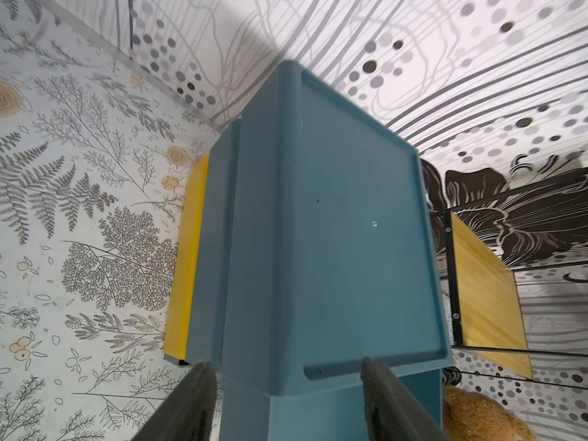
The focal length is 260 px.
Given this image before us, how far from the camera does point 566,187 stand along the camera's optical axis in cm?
42.7

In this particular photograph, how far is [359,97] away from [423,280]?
0.242m

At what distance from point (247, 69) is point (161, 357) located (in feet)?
1.130

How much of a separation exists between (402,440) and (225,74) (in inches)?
15.32

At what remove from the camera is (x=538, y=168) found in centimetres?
40.9

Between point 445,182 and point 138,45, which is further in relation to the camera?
point 445,182

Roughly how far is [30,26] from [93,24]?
0.064 meters

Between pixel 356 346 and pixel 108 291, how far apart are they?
0.254 m

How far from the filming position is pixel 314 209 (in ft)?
0.587

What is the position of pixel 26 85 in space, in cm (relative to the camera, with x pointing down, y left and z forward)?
(-13.2, 27.9, 26.4)

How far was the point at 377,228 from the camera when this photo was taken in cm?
22.2

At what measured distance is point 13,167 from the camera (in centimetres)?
24.4

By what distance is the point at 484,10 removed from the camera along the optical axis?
26.6 cm

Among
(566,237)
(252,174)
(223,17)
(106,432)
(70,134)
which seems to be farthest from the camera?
(566,237)

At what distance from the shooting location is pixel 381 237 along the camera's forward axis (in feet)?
0.730

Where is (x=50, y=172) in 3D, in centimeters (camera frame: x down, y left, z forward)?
(-4.6, 25.0, 26.1)

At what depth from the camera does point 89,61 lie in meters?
0.310

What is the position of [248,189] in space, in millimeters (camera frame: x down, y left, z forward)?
(-22, 34, 196)

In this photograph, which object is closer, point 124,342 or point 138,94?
point 124,342

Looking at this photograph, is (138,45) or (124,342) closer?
(124,342)

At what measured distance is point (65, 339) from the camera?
0.786ft

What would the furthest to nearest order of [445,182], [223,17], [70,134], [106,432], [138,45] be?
[445,182]
[138,45]
[223,17]
[70,134]
[106,432]

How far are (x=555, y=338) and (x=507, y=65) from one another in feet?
2.281
